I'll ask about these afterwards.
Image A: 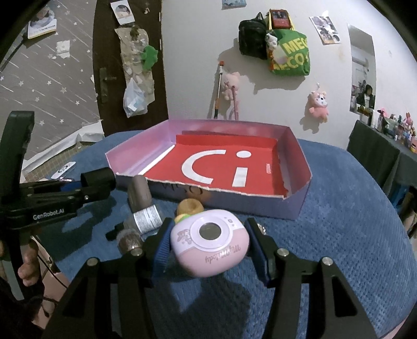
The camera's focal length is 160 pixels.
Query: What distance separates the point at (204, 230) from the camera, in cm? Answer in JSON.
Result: {"value_cm": 9.6}
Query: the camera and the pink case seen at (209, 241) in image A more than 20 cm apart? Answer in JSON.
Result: {"value": false}
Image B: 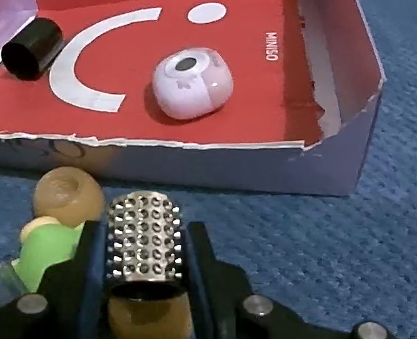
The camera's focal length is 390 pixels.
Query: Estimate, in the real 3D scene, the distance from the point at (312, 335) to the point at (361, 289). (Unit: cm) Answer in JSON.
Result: {"value_cm": 8.5}
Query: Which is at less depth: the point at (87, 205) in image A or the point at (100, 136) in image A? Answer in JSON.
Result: {"value": "point at (87, 205) in image A"}
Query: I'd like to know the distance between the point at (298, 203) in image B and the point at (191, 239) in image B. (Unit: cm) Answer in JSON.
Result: {"value_cm": 8.7}
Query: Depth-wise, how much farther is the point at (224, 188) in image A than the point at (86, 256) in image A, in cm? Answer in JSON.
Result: {"value_cm": 10.8}
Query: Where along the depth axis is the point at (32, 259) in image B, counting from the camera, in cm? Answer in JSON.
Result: {"value_cm": 13.3}
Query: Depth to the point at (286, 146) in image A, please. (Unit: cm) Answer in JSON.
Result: {"value_cm": 32.0}
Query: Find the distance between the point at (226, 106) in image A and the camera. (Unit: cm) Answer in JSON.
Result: {"value_cm": 130.8}
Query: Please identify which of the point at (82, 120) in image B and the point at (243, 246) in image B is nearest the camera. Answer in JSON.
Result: {"value": "point at (243, 246) in image B"}
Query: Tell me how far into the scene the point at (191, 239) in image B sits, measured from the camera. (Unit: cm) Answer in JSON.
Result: {"value_cm": 10.8}
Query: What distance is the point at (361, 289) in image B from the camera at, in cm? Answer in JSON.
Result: {"value_cm": 14.9}
